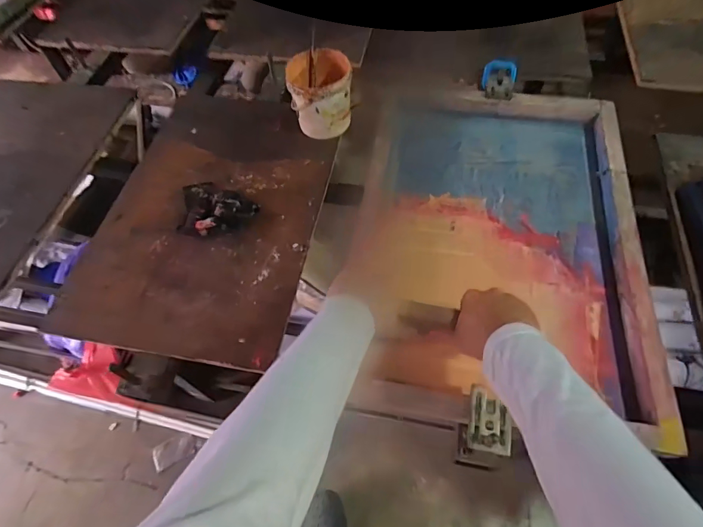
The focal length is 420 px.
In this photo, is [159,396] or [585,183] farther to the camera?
[585,183]

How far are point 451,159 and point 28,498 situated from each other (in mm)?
1702

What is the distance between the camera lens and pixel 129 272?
28.03 inches

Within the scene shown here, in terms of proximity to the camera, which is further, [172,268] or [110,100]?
[110,100]

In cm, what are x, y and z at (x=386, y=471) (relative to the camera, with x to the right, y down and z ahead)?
(10.8, 64.4, 128.9)

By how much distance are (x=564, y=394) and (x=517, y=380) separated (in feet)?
0.149

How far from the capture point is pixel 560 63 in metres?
1.018

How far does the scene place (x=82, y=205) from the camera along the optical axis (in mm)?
1799

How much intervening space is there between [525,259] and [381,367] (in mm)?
311

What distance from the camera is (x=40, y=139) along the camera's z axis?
3.243 ft

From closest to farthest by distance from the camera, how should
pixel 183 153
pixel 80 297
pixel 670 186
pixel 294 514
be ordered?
pixel 294 514 → pixel 80 297 → pixel 670 186 → pixel 183 153

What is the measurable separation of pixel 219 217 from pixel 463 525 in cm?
115.9

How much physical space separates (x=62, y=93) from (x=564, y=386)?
1.262m

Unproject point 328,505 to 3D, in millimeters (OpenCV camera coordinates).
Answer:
(-72, 761, 1306)

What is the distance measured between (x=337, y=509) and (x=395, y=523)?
0.187m

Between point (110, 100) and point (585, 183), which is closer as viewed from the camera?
point (585, 183)

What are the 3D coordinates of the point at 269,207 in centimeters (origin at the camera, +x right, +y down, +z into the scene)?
(-15.4, -10.4, 77.5)

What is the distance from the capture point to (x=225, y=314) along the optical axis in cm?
67.8

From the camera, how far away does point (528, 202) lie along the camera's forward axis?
75.8cm

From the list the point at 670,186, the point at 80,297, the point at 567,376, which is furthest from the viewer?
the point at 670,186

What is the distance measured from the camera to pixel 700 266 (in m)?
0.663

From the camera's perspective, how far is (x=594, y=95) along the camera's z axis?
219.1 cm

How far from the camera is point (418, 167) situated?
0.828 m
